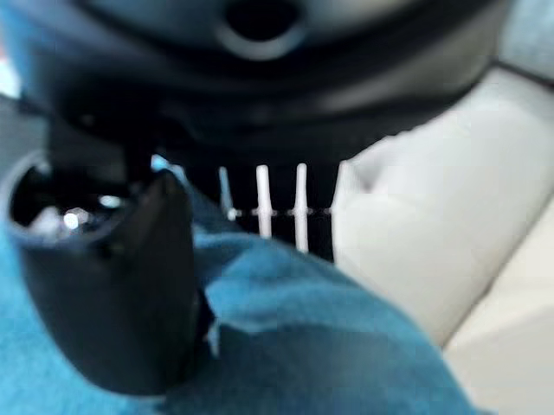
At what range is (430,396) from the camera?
73 millimetres

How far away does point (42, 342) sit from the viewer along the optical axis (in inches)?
3.73

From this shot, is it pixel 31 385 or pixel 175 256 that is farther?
pixel 31 385

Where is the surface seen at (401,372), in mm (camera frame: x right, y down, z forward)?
(36, 45, 76)

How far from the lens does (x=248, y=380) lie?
0.240 ft

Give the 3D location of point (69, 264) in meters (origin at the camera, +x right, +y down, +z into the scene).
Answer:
(-0.036, 0.008, 0.045)

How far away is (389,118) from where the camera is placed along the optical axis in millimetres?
61

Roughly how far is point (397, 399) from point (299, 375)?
28 millimetres

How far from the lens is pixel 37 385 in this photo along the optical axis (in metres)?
0.087

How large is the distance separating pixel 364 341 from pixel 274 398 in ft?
0.101

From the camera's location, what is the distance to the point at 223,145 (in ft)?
0.215

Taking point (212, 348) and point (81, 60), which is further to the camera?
point (212, 348)

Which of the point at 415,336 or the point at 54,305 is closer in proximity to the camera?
the point at 54,305

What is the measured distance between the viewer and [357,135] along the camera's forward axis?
0.066m

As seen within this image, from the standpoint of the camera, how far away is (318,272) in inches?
3.84

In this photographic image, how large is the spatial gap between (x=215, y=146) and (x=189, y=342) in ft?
0.175

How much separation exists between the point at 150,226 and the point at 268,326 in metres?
0.050
